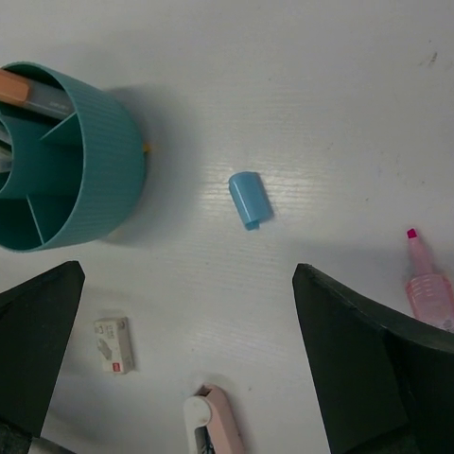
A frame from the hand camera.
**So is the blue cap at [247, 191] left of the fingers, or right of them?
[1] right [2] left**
[1] right

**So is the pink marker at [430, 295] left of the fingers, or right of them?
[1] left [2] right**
[2] right

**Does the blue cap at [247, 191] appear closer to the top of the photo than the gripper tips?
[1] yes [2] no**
[1] yes

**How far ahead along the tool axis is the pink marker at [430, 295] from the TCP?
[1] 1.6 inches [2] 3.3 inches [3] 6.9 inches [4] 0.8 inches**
[1] 1.6 inches

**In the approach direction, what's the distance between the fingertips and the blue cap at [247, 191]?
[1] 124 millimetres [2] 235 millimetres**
[1] 124 millimetres

